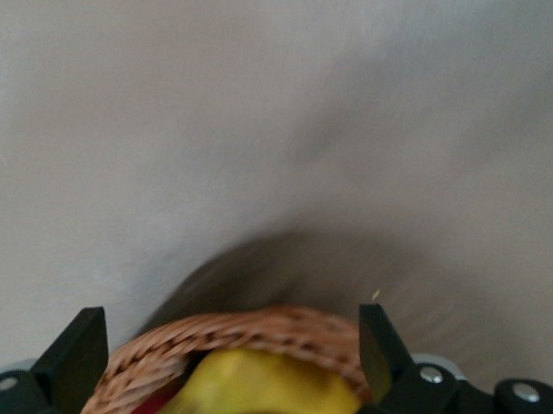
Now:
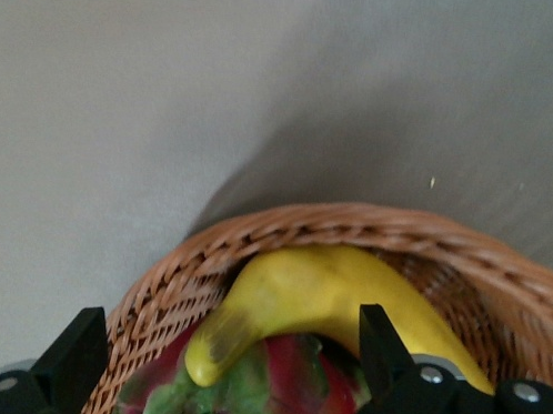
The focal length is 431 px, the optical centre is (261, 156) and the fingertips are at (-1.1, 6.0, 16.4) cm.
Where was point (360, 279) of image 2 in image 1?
[296, 386]
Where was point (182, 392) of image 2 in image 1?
out of view
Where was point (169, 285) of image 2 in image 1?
[140, 361]
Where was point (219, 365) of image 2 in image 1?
out of view
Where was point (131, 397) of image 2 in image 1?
out of view
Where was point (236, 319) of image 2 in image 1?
[190, 407]
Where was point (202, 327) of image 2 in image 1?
[162, 412]
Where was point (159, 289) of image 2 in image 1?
[132, 362]
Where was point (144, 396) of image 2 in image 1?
out of view
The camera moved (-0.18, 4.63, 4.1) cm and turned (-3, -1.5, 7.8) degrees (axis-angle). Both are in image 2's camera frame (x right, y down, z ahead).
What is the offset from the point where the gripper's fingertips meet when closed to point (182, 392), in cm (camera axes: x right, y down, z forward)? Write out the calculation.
Match in image 1: out of view, so can't triangulate
Depth by eye ≈ 15.9 cm
Right of the camera = (x - centre x) · depth / focal length = (182 - 261) · 15.9 / 431 = -2.9 cm
Down from the camera = (y - centre y) · depth / focal length = (392 - 156) · 15.9 / 431 = 8.7 cm
From the fingertips = (right, down, depth) - fingertips = (-2.9, 8.7, 15.9) - (-1.1, 6.0, 16.4) = (-1.8, 2.7, -0.5) cm
Is that point where the fingertips would close? no
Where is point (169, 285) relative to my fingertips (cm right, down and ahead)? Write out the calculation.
Match in image 1: (140, 361)
Lens distortion: small
Corrected for the turn = (140, 361) rotated by (3, 1.5, -7.8) degrees = (181, 346)
Shift in y = 346 - 285 = 61 px
Pixels from centre = 346 - 156 = 190 px
Depth = (focal length · move down - pixels from centre · move ahead) / shift = (431 · 4.63 - 190 · 4.1) / 61 = (1995.53 - 779) / 61 = 1216.53 / 61 = 19.9 cm
Right of the camera = (x - centre x) · depth / focal length = (169 - 261) · 19.9 / 431 = -4.2 cm
Down from the camera = (y - centre y) · depth / focal length = (285 - 156) · 19.9 / 431 = 6.0 cm
From the fingertips = (right, down, depth) - fingertips = (-4.2, 6.0, 19.9) - (-1.1, 6.0, 16.4) = (-3.1, 0.0, 3.5) cm
Is that point where the fingertips would close? no
